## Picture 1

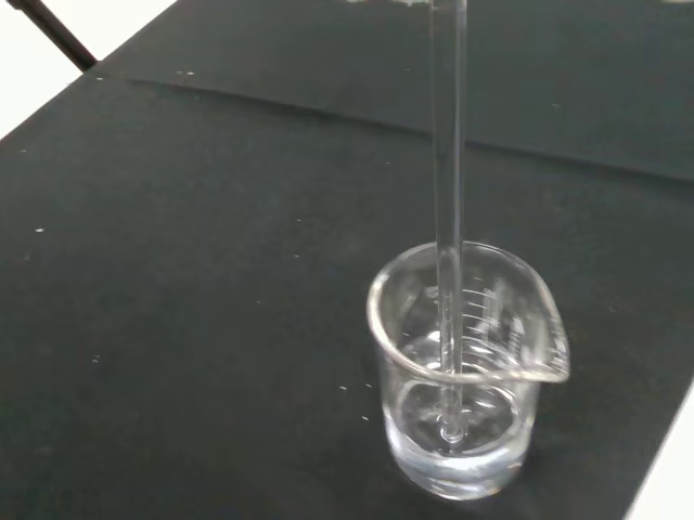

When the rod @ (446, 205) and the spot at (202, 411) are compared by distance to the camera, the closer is the spot at (202, 411).
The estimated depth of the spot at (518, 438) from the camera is 0.283 m.
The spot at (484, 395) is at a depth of 0.299 m.
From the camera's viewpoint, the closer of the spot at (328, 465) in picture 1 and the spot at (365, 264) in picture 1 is the spot at (328, 465) in picture 1.
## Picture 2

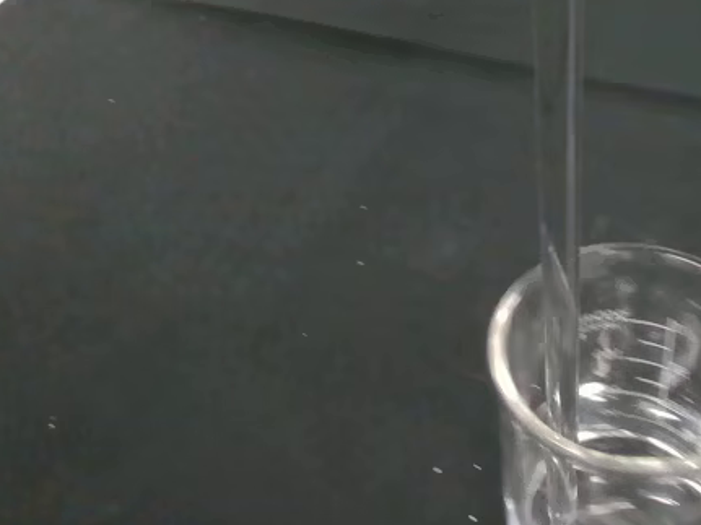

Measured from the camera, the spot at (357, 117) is 0.457 m away.
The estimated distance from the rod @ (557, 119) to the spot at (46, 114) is 0.243 m.
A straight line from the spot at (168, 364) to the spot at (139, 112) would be 0.158 m long.
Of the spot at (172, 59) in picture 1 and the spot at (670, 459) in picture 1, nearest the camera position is the spot at (670, 459) in picture 1.
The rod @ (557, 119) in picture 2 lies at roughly 0.435 m from the camera.
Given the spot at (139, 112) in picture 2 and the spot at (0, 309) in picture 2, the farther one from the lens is the spot at (139, 112) in picture 2.
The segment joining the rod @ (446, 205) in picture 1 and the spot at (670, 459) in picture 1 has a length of 0.191 m.
